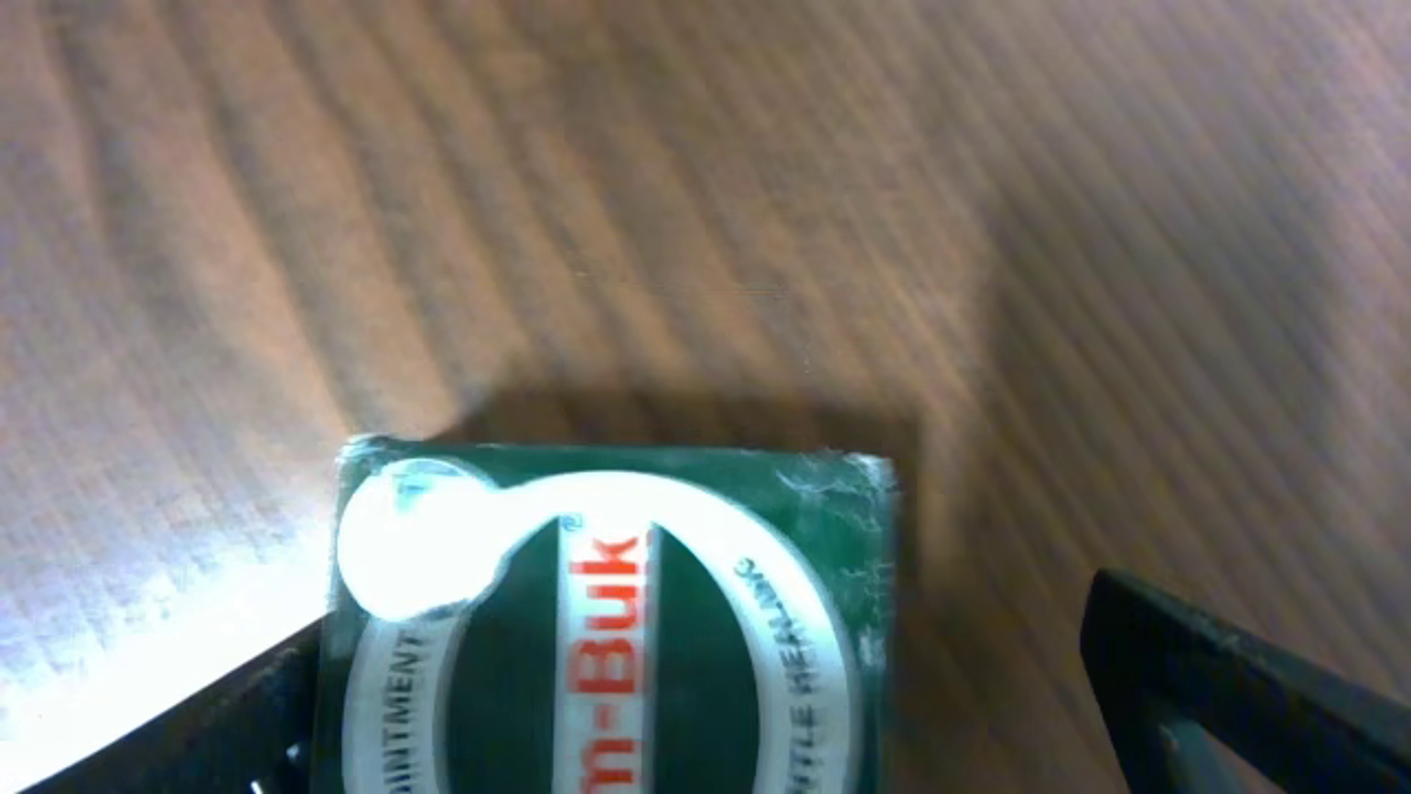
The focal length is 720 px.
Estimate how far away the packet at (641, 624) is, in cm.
8.0
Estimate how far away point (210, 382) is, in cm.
10.4
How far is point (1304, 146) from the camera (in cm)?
12.1
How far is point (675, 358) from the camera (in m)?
0.11
